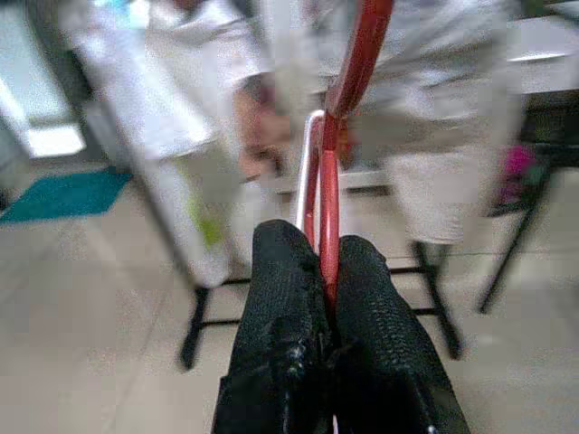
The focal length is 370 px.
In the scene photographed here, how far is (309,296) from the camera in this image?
0.211 feet

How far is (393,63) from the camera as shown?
0.512m

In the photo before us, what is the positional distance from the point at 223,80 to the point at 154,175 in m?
0.245

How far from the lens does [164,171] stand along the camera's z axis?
0.632 m

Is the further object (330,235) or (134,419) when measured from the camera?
(134,419)

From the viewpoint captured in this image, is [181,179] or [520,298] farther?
[520,298]

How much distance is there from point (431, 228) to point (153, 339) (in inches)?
30.40

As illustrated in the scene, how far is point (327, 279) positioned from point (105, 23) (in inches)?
21.58

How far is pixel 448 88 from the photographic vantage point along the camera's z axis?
0.511m

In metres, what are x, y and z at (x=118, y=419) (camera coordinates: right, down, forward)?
(-0.402, 0.483, 0.851)

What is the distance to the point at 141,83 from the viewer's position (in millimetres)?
502

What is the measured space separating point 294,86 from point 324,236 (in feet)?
1.599

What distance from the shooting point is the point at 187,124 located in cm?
51.8

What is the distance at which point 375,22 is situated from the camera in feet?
0.199

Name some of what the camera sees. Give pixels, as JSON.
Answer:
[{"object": "red hanger", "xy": [348, 81]}]

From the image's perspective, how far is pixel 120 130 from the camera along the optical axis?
2.257 ft

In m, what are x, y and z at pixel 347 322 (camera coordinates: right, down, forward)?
(0.010, 0.019, 0.065)

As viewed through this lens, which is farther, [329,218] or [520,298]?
[520,298]
